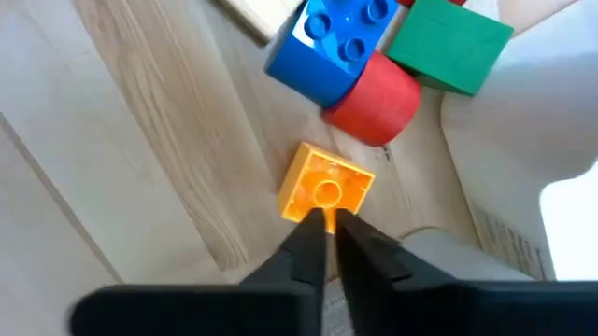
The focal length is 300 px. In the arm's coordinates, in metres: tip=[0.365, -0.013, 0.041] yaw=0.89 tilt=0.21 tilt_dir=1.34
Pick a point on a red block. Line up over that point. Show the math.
Red block: pixel (372, 113)
Where the gripper would land: (319, 201)
Gap right in the picture: about 0.024 m
Gap up in the picture: about 0.035 m
Picture right, in the arm's axes = (cos(yaw), sin(yaw)) = (cos(0.89), sin(0.89)) = (0.629, 0.777)
Picture up, in the arm's axes = (-sin(yaw), cos(yaw)) = (-0.777, 0.629)
Move = gap right * picture right + gap up * picture up = 0.024 * (0.629, 0.777) + 0.035 * (-0.777, 0.629) = (-0.012, 0.041) m
New position = tip + move = (0.365, -0.013) + (-0.012, 0.041) = (0.353, 0.028) m
Length of the move = sqrt((-0.012)^2 + 0.041^2) = 0.043 m
Lined up before moving (within 0.02 m)? 0.043 >= 0.02, so no
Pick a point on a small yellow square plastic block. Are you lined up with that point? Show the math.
Small yellow square plastic block: pixel (327, 183)
Where the gripper would land: (319, 201)
Gap right in the picture: about 0.004 m
Gap up in the picture: about 0.006 m
Picture right, in the arm's axes = (cos(yaw), sin(yaw)) = (cos(0.89), sin(0.89)) = (0.629, 0.777)
Picture up, in the arm's axes = (-sin(yaw), cos(yaw)) = (-0.777, 0.629)
Move = gap right * picture right + gap up * picture up = 0.004 * (0.629, 0.777) + 0.006 * (-0.777, 0.629) = (-0.002, 0.007) m
New position = tip + move = (0.365, -0.013) + (-0.002, 0.007) = (0.363, -0.006) m
Length of the move = sqrt((-0.002)^2 + 0.007^2) = 0.007 m
Lined up (within 0.02 m)? 0.007 < 0.02, so yes
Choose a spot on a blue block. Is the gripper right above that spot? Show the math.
Blue block: pixel (327, 46)
Where the gripper would land: (319, 201)
Gap right in the picture: about 0.004 m
Gap up in the picture: about 0.061 m
Picture right, in the arm's axes = (cos(yaw), sin(yaw)) = (cos(0.89), sin(0.89)) = (0.629, 0.777)
Picture up, in the arm's axes = (-sin(yaw), cos(yaw)) = (-0.777, 0.629)
Move = gap right * picture right + gap up * picture up = 0.004 * (0.629, 0.777) + 0.061 * (-0.777, 0.629) = (-0.045, 0.041) m
New position = tip + move = (0.365, -0.013) + (-0.045, 0.041) = (0.320, 0.028) m
Length of the move = sqrt((-0.045)^2 + 0.041^2) = 0.061 m
Lined up (within 0.02 m)? 0.061 >= 0.02, so no
